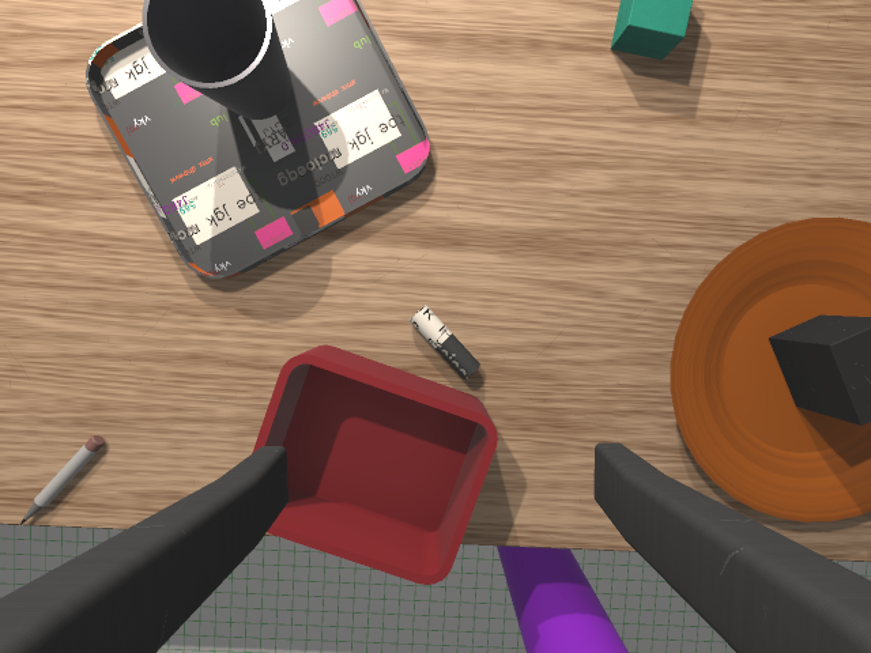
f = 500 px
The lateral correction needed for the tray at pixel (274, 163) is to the left.
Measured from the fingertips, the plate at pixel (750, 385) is 38 centimeters away.
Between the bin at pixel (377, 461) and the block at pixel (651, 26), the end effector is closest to the bin.
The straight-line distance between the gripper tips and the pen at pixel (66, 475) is 41 centimeters.
